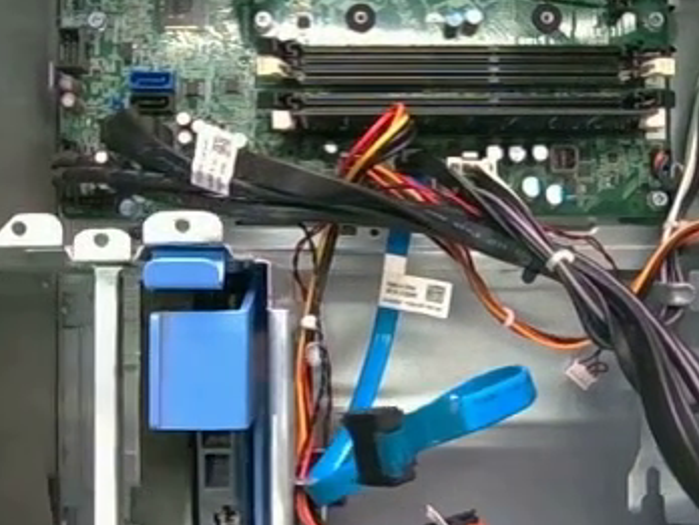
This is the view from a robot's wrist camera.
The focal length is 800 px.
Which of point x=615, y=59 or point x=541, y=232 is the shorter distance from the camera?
point x=541, y=232
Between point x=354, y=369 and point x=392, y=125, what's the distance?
113 mm
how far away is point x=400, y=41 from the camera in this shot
319 mm
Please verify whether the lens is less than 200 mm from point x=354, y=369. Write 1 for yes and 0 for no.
0
